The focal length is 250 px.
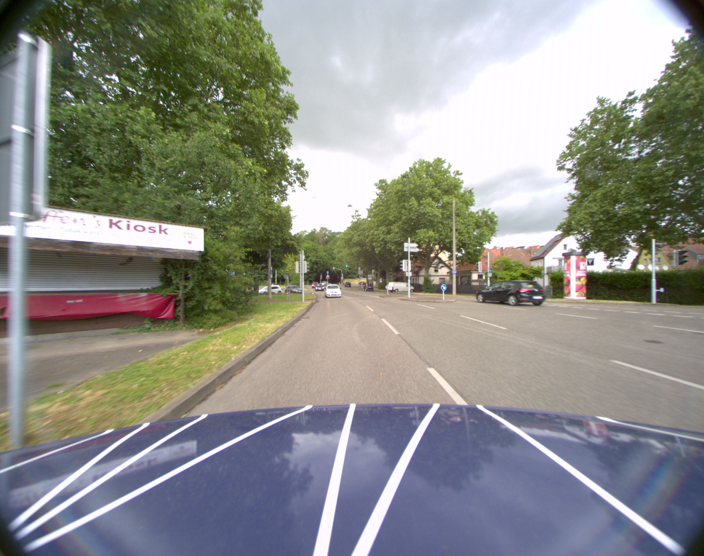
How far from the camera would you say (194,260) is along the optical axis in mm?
6272

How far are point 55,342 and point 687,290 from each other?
141ft

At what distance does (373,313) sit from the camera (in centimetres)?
1261

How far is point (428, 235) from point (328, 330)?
23.1 m

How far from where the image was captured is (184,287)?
688 centimetres

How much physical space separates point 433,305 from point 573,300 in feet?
35.3

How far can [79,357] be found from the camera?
5233mm

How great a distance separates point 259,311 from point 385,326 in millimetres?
7824

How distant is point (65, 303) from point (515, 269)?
3296 centimetres

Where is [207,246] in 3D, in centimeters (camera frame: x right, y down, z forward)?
(-448, -105, 759)

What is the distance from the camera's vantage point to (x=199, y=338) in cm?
696

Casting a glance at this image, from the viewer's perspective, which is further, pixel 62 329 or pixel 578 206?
pixel 578 206

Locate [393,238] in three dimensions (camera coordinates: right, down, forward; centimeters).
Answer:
(562, -595, 3482)

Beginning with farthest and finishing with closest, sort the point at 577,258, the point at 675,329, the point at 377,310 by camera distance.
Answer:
the point at 577,258 > the point at 377,310 > the point at 675,329

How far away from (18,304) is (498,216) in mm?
39820

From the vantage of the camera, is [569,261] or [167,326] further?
[569,261]

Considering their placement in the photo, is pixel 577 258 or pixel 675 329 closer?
pixel 675 329

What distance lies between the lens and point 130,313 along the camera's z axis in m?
6.38

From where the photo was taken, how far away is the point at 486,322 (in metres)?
9.14

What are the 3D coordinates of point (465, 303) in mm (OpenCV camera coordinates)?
(7376, 1486, 16251)

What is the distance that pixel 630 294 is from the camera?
26437 millimetres

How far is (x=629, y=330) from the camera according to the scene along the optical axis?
7.32 m

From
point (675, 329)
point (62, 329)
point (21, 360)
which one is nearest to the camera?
point (21, 360)
